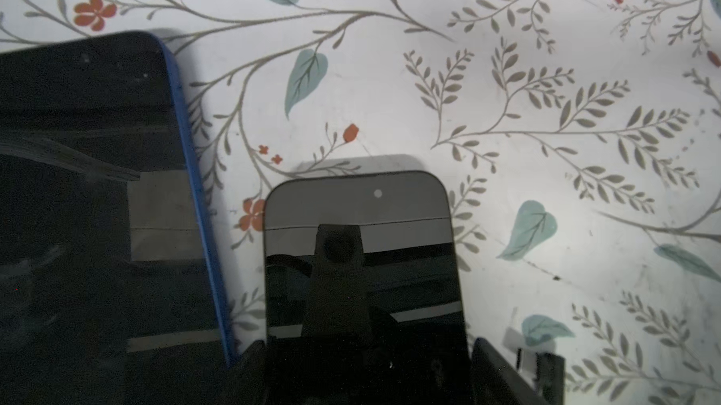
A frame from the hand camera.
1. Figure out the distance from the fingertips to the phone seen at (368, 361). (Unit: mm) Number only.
3
